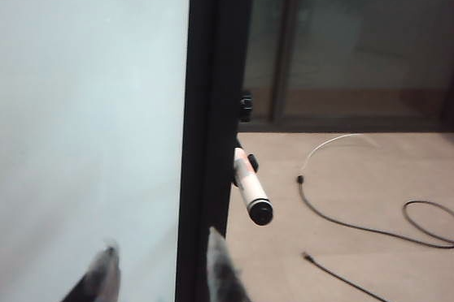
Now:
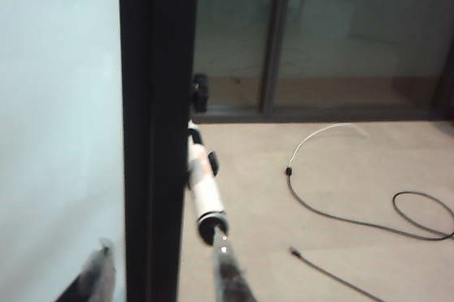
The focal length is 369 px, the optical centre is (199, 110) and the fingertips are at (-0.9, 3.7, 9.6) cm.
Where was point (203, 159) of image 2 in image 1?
[245, 159]
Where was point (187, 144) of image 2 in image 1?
[234, 146]
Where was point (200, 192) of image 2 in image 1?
[247, 184]
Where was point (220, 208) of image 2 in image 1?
[265, 196]
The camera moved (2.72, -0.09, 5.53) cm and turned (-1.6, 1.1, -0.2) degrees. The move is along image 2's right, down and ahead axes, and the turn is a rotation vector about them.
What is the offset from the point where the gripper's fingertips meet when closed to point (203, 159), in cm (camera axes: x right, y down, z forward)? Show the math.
In image 1: (245, 159)
Lens distortion: small
Without the rotation = (245, 159) rotated by (1.6, -1.1, 0.2) degrees = (238, 149)
Parallax in x = 238 - 203 = 35 px
Pixels from centre = 238 - 199 = 39 px
Depth = (focal length · move right - pixels from centre · move ahead) / parallax = (369 · 2.72 - 39 · 5.53) / 35 = (1003.68 - 215.67) / 35 = 788.01 / 35 = 22.5 cm
Right of the camera = (x - centre x) · depth / focal length = (203 - 199) · 22.5 / 369 = 0.2 cm
Down from the camera = (y - centre y) · depth / focal length = (159 - 110) · 22.5 / 369 = 3.0 cm
From the fingertips = (right, down, depth) - fingertips = (0.2, 3.0, 22.5) - (-0.9, 3.7, 9.6) = (1.1, -0.7, 12.9) cm
Is that point where the fingertips would close? no
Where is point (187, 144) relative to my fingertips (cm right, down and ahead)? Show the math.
In image 1: (234, 146)
Lens distortion: small
Without the rotation = (234, 146) rotated by (1.6, -1.1, 0.2) degrees = (227, 136)
Parallax in x = 227 - 187 = 40 px
Pixels from centre = 227 - 199 = 28 px
Depth = (focal length · move right - pixels from centre · move ahead) / parallax = (369 · 2.72 - 28 · 5.53) / 40 = (1003.68 - 154.84) / 40 = 848.84 / 40 = 21.2 cm
Right of the camera = (x - centre x) · depth / focal length = (187 - 199) · 21.2 / 369 = -0.7 cm
Down from the camera = (y - centre y) · depth / focal length = (144 - 110) · 21.2 / 369 = 2.0 cm
From the fingertips = (right, down, depth) - fingertips = (-0.7, 2.0, 21.2) - (-0.9, 3.7, 9.6) = (0.2, -1.7, 11.6) cm
Is that point where the fingertips would close? no
